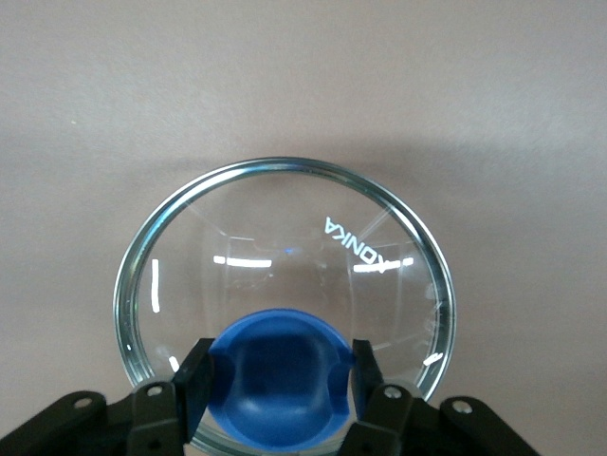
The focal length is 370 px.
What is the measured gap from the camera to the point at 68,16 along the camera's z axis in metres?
0.221

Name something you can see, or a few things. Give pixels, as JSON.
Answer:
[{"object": "clear glass lid", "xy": [285, 238]}]

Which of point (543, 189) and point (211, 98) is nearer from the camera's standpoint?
point (211, 98)

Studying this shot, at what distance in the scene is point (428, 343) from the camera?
0.206 meters

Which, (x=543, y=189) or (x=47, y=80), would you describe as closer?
(x=47, y=80)

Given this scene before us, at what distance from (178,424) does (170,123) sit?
7.73 inches

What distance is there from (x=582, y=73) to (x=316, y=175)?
0.683ft

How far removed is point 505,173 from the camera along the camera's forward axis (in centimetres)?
25.9

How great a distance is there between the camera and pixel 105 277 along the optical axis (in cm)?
25.9

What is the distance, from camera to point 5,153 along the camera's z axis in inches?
9.31

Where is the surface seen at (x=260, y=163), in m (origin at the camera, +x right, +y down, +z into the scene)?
(-0.022, -0.033, 0.178)

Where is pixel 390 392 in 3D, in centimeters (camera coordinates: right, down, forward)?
(2.6, 5.0, 11.3)

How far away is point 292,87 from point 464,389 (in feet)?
0.875

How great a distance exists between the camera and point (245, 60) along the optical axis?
0.762ft

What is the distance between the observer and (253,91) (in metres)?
0.237

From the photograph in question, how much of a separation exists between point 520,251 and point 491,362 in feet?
0.305

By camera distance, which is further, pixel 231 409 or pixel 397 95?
pixel 397 95

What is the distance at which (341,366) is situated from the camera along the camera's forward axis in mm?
136
